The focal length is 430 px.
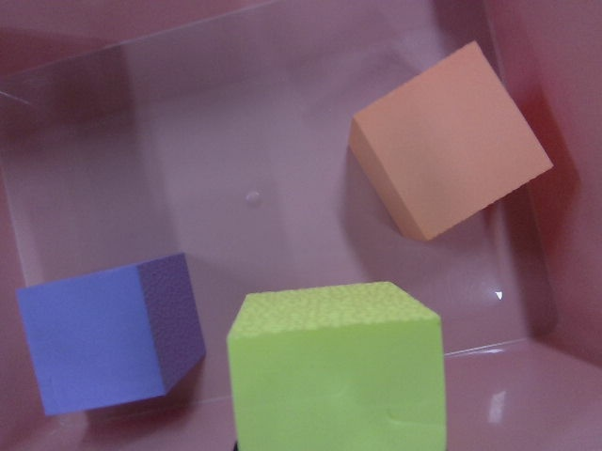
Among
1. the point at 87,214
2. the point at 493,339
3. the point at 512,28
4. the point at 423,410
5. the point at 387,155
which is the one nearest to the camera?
the point at 423,410

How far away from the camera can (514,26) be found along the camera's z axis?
21.8 centimetres

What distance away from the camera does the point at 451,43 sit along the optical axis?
243 mm

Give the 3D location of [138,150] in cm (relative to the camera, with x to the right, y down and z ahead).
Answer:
(-9.7, -4.4, 26.0)

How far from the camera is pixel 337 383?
8.8cm

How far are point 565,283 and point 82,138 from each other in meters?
0.285

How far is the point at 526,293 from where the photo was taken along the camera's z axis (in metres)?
0.239

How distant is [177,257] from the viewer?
245 millimetres

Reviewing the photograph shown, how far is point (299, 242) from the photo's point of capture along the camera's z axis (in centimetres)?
25.0

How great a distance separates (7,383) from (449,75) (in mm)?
281

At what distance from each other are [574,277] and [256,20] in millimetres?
222

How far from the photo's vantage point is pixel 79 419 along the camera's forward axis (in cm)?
26.3

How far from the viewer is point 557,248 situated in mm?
224

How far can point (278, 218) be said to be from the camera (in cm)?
25.1

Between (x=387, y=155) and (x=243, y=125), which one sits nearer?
(x=387, y=155)

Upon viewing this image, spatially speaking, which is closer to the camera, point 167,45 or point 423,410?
point 423,410

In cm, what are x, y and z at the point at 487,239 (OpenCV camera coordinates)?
(10.3, 0.8, 24.0)

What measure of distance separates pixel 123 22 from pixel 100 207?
107mm

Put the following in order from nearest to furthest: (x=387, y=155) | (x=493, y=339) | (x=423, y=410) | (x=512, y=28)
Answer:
(x=423, y=410)
(x=387, y=155)
(x=512, y=28)
(x=493, y=339)

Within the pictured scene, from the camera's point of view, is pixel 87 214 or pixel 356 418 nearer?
pixel 356 418

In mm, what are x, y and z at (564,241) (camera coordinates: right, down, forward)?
(132, 9, 216)

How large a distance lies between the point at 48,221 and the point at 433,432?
258 mm

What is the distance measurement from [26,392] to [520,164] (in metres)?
0.290
